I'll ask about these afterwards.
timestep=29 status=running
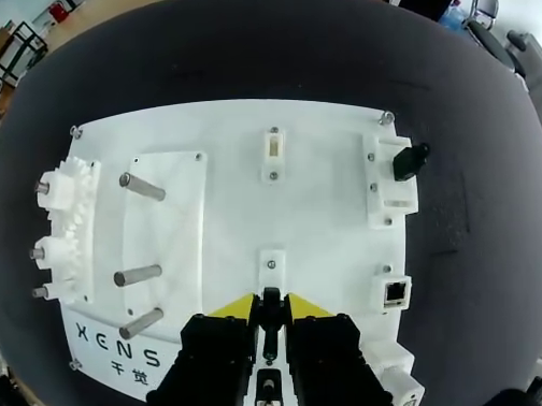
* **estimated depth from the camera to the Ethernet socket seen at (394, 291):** 11.8 centimetres
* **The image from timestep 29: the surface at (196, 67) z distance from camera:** 17.3 centimetres
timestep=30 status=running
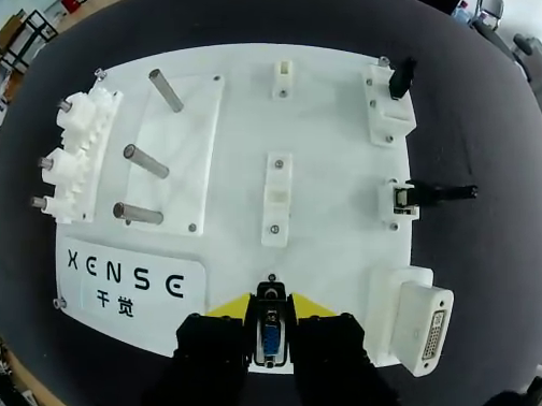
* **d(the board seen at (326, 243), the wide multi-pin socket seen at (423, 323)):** 7.6 centimetres
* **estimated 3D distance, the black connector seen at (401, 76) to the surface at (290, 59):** 9.0 centimetres
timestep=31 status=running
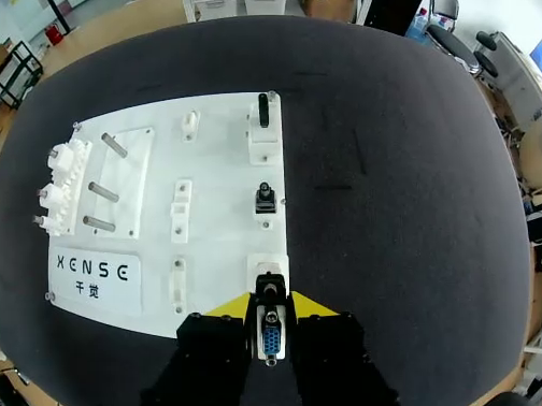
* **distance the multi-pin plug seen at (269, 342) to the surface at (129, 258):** 16.1 centimetres
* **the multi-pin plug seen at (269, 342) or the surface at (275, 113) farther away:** the surface at (275, 113)
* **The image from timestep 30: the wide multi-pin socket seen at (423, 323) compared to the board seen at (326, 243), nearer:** the wide multi-pin socket
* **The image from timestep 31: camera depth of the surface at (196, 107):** 23.1 centimetres
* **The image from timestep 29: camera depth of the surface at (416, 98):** 16.7 centimetres
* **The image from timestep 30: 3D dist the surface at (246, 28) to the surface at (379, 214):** 21.0 centimetres
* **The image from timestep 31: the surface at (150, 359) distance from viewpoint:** 16.2 centimetres
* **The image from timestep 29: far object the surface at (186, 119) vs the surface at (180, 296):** the surface at (186, 119)
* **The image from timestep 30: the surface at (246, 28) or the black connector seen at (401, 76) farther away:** the surface at (246, 28)
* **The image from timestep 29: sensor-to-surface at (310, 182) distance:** 14.6 centimetres
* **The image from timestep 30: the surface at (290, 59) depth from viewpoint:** 15.9 centimetres
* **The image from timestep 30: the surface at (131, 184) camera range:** 14.0 centimetres
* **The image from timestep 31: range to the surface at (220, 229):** 19.5 centimetres
